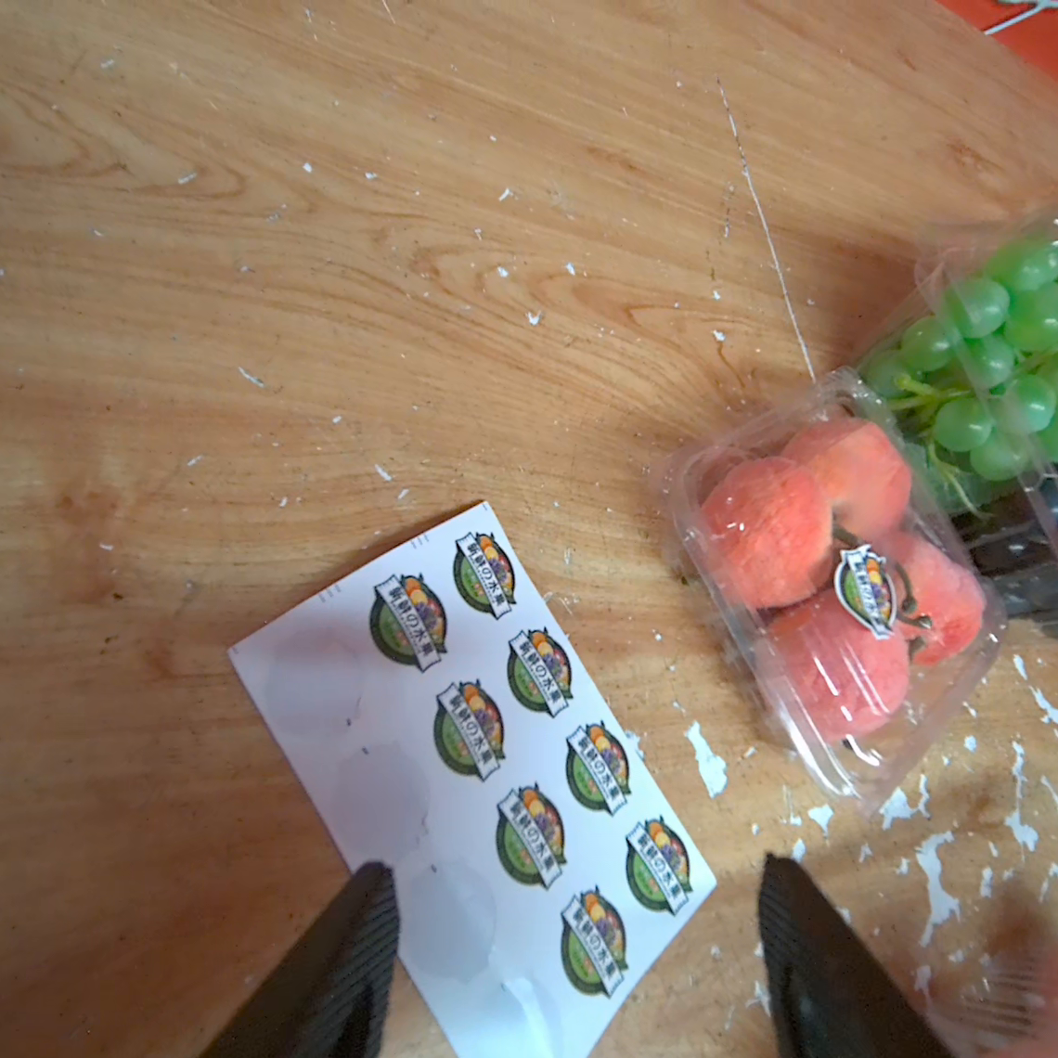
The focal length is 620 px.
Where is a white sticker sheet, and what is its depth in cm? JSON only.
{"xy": [445, 728], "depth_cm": 15.5}
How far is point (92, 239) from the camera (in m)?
0.16
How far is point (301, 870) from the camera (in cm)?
13.4
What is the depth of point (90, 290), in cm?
15.2
